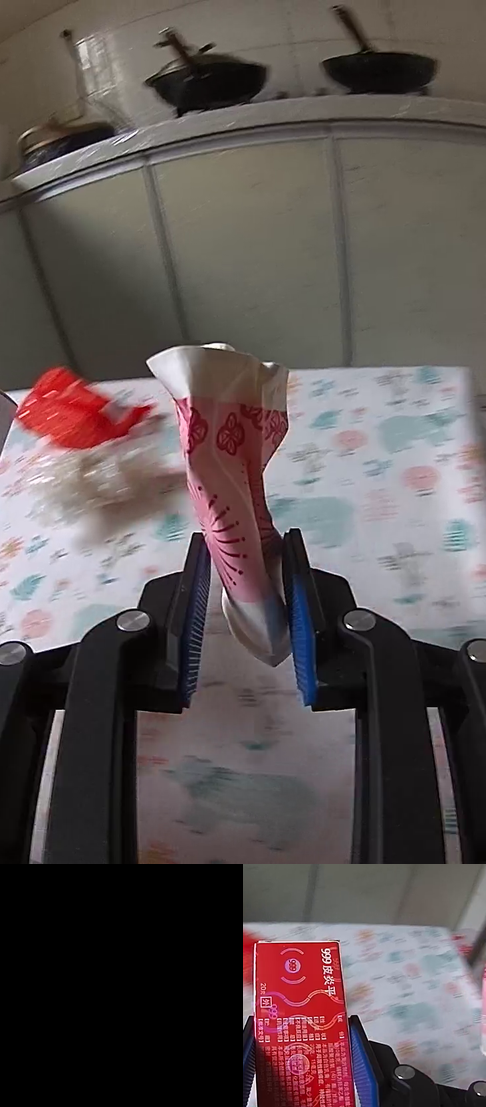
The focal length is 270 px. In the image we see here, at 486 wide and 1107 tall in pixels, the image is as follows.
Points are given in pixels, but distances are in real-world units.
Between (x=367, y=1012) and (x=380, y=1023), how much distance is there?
1.8cm

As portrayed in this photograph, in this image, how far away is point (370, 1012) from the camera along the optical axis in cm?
28.1

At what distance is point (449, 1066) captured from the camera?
0.863ft

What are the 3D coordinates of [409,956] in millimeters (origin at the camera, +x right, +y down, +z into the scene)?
(64, -38, 365)

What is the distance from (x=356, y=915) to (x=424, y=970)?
766mm

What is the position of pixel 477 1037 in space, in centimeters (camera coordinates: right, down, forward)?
(13.8, 6.4, 30.0)

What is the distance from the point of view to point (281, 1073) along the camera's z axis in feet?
0.330

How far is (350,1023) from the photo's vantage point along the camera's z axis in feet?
0.388

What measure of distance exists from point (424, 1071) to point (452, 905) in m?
1.097

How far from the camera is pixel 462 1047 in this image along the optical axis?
28.5 centimetres

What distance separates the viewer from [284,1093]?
0.322 feet

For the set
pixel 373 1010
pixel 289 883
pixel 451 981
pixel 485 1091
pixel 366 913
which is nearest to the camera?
pixel 485 1091

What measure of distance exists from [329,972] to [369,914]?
3.294ft

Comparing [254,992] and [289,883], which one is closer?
[254,992]

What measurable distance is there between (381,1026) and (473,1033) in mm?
121

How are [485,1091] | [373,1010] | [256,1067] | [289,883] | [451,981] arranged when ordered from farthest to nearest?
[289,883] > [451,981] > [373,1010] > [256,1067] > [485,1091]

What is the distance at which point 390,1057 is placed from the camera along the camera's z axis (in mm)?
98

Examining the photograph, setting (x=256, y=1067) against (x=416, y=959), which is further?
(x=416, y=959)

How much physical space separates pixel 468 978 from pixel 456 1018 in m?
0.077

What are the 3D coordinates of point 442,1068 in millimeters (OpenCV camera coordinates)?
(83, 85, 259)

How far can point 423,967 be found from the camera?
1.180ft

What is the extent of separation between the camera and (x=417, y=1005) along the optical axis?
310mm

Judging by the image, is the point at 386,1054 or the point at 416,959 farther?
the point at 416,959
